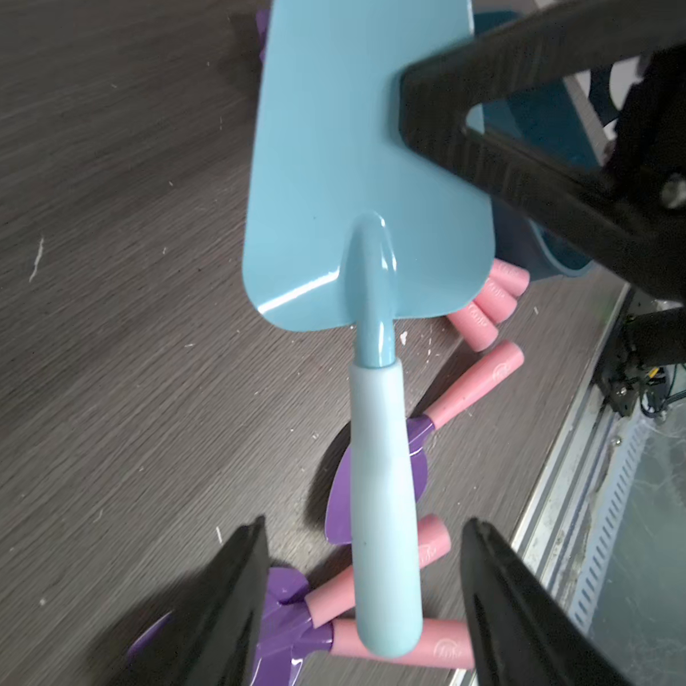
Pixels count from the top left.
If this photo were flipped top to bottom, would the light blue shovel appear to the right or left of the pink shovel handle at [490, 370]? left
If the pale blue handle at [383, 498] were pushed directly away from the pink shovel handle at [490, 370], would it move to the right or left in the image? left
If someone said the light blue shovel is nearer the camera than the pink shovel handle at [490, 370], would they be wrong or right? right
